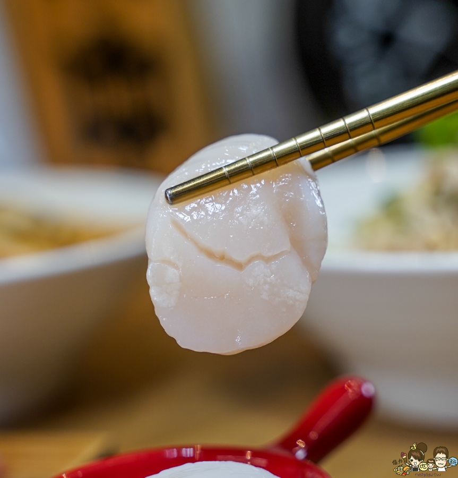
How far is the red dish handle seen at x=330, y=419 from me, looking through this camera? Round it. 0.21 m.
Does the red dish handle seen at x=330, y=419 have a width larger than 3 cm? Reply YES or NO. NO.
